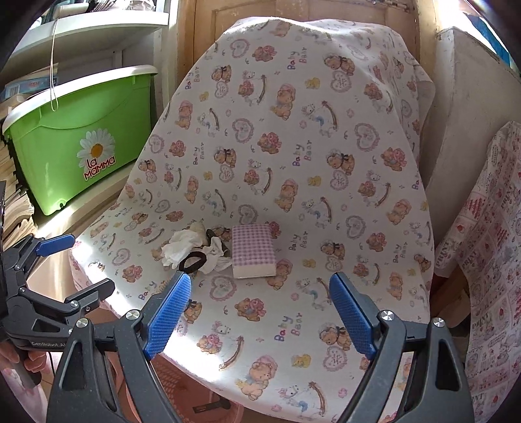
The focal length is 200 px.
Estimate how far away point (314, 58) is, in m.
0.18
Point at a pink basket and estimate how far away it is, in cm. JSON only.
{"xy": [172, 379], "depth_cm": 37.1}
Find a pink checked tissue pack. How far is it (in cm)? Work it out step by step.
Location: (252, 247)
Edges: (232, 252), (273, 249)
Span in pixels = sqrt((273 - 232)**2 + (252 - 249)**2) = 41 px
True span ~ 4.9 cm
Distance = focal length * true span / span in pixels = 200 * 4.9 / 41 = 23.9 cm
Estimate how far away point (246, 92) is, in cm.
23.6
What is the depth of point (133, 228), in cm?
29.9
